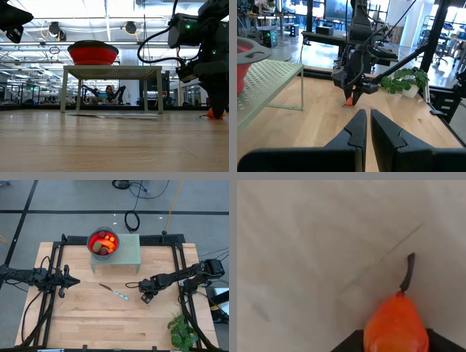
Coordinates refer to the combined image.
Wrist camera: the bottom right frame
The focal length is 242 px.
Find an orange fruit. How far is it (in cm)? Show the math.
Pixel: (396, 340)
Endpoints: (368, 320), (422, 320)
Span in the image = 422 - 368 = 54 px
Real span ≈ 2.1 cm
Distance from the camera = focal length × real span / span in the image = 242 × 2.1 / 54 = 9.4 cm
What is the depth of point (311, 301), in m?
0.11
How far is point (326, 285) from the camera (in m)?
0.11
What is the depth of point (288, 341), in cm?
11.8
